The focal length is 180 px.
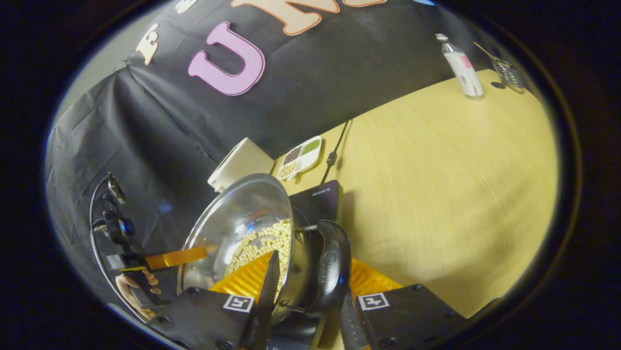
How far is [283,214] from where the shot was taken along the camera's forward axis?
0.788 feet

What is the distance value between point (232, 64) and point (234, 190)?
1.559 feet

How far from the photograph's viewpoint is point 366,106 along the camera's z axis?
1.581 ft

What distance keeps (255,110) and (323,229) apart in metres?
0.560

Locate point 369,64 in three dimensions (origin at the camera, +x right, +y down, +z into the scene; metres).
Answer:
(0.170, -0.353, 0.370)

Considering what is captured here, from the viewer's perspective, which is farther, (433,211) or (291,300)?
(433,211)

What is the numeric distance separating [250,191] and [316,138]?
1.157ft

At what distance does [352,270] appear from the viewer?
0.100m

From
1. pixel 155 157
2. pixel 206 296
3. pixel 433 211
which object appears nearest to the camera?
pixel 206 296

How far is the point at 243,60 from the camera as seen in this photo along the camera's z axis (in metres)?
0.395

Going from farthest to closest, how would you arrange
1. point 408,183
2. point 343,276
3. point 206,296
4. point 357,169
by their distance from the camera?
point 357,169 > point 408,183 > point 343,276 > point 206,296

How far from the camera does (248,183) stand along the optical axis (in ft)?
0.828

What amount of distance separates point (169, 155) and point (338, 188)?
0.762m

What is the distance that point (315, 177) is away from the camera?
1.384ft

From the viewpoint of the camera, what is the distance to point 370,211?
252 millimetres

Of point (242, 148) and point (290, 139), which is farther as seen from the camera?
point (290, 139)

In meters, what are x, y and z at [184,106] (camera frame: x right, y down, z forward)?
(-0.538, -0.341, 0.539)

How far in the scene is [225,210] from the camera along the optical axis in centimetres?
27.6

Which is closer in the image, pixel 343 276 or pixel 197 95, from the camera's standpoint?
pixel 343 276

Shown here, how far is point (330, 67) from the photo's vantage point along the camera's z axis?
0.401m

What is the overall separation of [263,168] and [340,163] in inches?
12.15

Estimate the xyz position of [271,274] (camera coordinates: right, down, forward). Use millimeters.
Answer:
(-26, 78, 99)

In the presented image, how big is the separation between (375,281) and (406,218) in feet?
0.496
